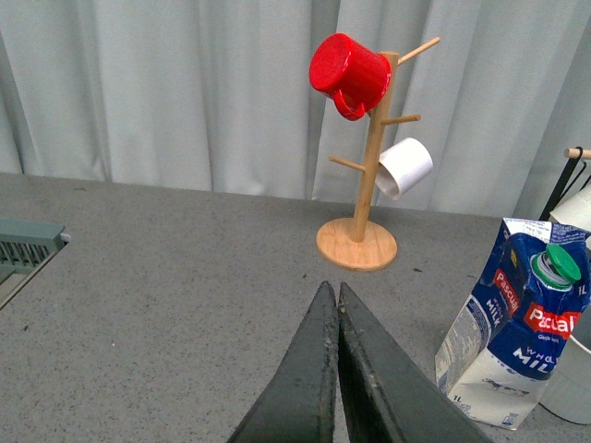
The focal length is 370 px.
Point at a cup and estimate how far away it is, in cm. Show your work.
Location: (404, 163)
Endpoints: (377, 187), (424, 147)
Size in the image = √((424 - 377)² + (187 - 147)²) = 62 px
Real size ≈ 9.4 cm
Depth = focal length × real size / size in the image = 370 × 9.4 / 62 = 56.1 cm
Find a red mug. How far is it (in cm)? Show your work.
Location: (352, 74)
Endpoints: (320, 44), (379, 101)
Size in the image = √((379 - 320)² + (101 - 44)²) = 82 px
Real size ≈ 9.3 cm
Depth = focal length × real size / size in the image = 370 × 9.3 / 82 = 42.0 cm
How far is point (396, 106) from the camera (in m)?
0.613
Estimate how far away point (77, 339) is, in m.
0.422
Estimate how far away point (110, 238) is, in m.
0.584
